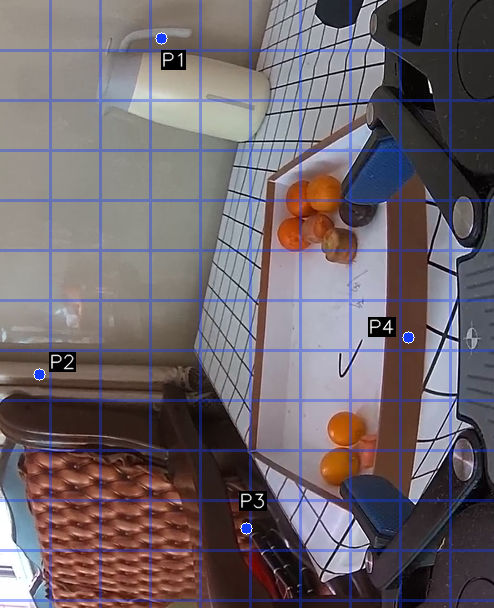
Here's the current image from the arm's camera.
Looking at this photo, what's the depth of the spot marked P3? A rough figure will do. 733 mm
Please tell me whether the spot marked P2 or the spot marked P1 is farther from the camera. the spot marked P2
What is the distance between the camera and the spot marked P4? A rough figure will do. 302 mm
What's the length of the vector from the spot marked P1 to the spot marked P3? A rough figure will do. 960 mm
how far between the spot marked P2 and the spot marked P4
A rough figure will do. 726 mm
